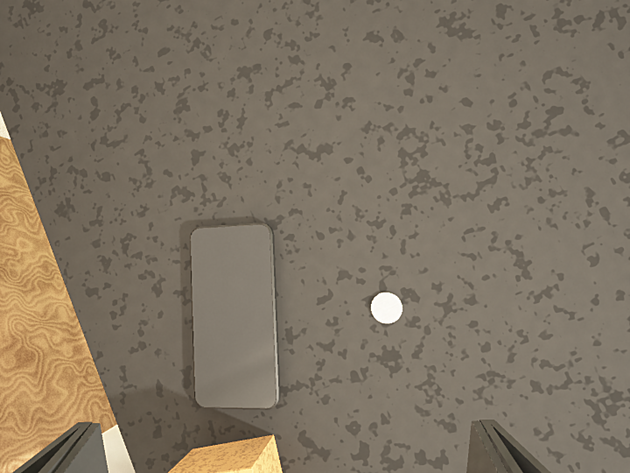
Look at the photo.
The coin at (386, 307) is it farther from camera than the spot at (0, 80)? No.
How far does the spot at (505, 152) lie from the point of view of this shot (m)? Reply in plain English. The camera sees the spot at (505, 152) at a depth of 0.33 m.
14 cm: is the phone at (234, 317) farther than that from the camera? Yes.
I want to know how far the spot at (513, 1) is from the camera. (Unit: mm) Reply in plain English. The spot at (513, 1) lies at roughly 332 mm from the camera.
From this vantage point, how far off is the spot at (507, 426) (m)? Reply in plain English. The spot at (507, 426) sits 0.32 m from the camera.
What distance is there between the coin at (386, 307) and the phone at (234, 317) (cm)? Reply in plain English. The distance from the coin at (386, 307) to the phone at (234, 317) is 13 cm.
